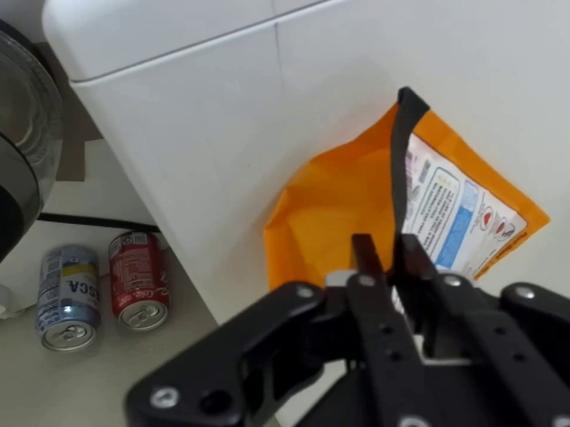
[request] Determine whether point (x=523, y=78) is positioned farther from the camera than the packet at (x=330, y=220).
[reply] yes
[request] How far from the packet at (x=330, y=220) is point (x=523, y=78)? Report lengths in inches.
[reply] 4.9 inches
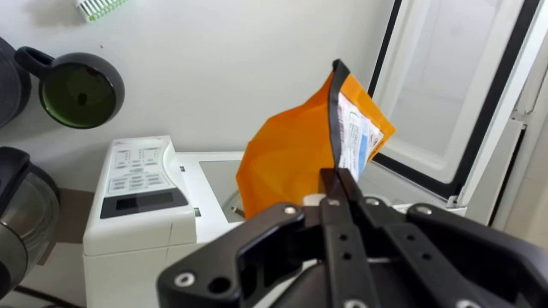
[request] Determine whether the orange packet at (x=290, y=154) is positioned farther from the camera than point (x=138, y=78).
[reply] no
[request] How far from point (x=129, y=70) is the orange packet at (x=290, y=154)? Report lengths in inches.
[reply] 17.8 inches
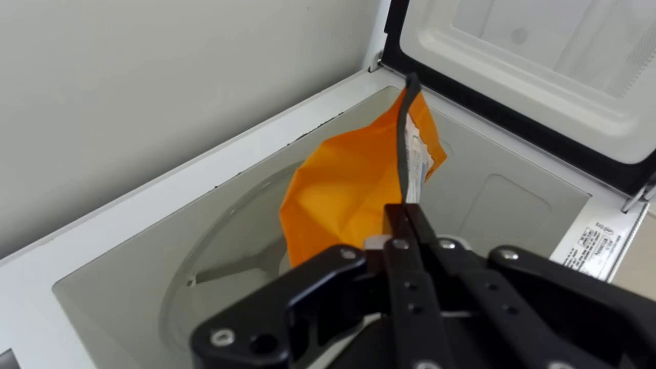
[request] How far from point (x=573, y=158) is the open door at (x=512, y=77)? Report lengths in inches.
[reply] 3.5 inches
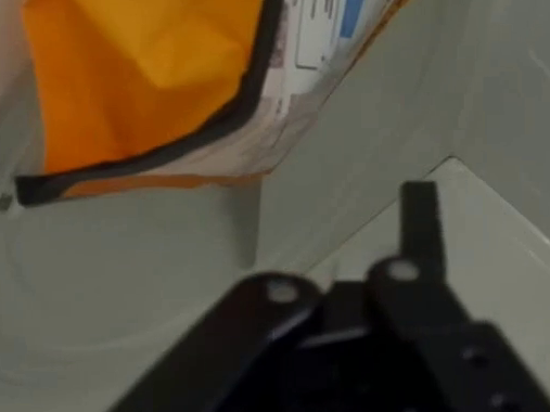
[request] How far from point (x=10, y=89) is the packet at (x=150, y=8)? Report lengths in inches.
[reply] 2.0 inches
